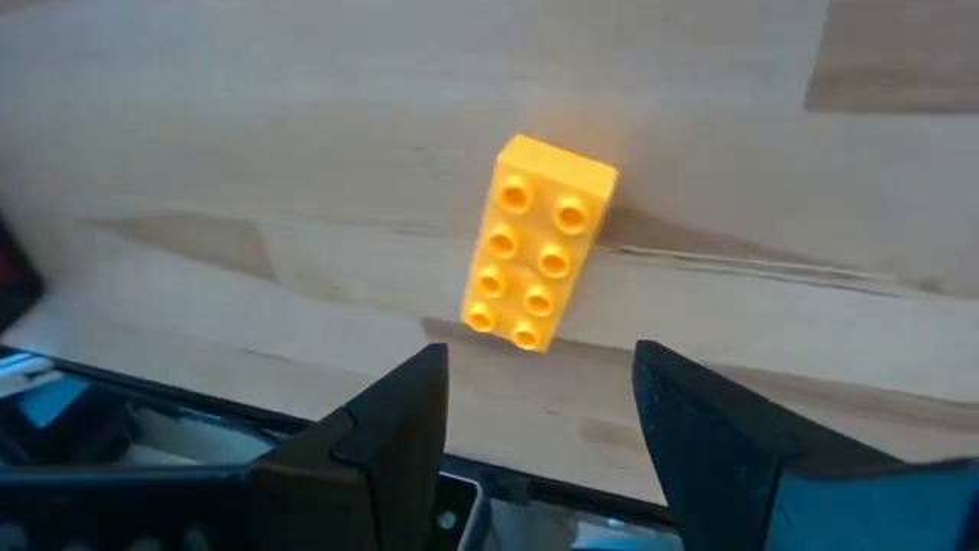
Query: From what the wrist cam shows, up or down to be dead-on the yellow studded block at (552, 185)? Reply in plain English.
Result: Move the hand up.
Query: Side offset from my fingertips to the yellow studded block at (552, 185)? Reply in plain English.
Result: I'd say 0.004 m right.
